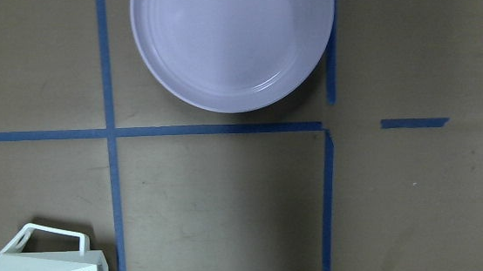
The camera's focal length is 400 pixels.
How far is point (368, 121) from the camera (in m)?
0.44
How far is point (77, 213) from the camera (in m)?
0.46
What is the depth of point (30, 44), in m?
0.42
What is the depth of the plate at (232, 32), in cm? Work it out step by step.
Actual size ≈ 19.3 cm
Opposite edges: (134, 35), (329, 35)
Apparent size = 329 - 134 = 195 px
Distance = focal length * actual size / apparent size = 400 * 19.3 / 195 = 39.6 cm
